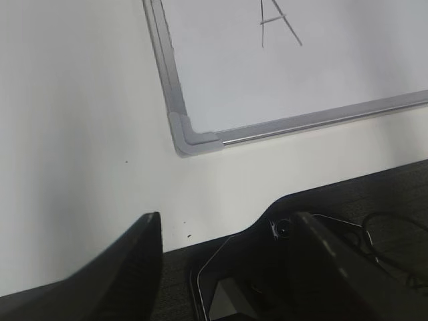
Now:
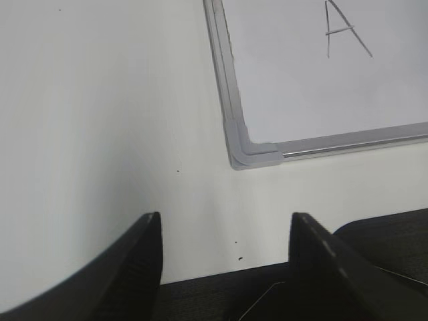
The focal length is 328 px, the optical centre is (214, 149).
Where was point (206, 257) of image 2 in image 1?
hidden
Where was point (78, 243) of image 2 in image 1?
[37, 237]
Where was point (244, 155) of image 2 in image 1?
[188, 145]
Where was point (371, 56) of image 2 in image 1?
[300, 45]
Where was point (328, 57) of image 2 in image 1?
[262, 46]
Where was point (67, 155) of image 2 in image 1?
[14, 154]
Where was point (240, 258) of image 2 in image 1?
[189, 235]
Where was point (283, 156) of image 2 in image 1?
[223, 144]
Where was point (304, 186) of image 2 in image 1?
[242, 169]
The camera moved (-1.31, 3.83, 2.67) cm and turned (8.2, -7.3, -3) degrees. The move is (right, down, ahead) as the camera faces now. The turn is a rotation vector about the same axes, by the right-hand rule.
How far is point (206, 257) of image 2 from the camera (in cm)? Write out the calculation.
In image 1: hidden, so can't triangulate
Depth by eye ≈ 29.0 cm
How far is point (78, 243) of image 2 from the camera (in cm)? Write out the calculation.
In image 1: (37, 237)
Lens distortion: small
Without the rotation = (37, 237) rotated by (-8.2, 7.3, 3) degrees = (76, 274)
Shift in y = 274 - 243 = 31 px
Pixels from centre = 274 - 149 = 125 px
Depth = (focal length × move down - pixels from centre × move ahead) / shift = (328 × 3.83 - 125 × 2.67) / 31 = (1256.24 - 333.75) / 31 = 922.49 / 31 = 29.8 cm
